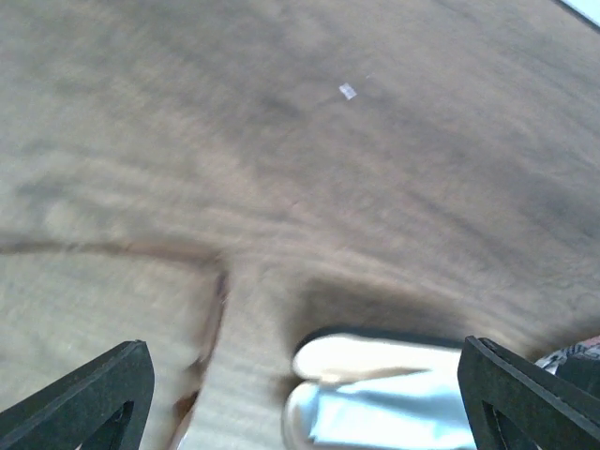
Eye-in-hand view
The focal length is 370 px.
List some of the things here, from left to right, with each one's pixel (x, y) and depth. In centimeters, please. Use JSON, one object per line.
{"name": "white slipper", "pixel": [331, 355], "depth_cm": 25.7}
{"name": "small white paper scrap", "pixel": [349, 93], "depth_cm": 32.0}
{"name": "light blue cloth", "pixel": [420, 411], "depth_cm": 27.6}

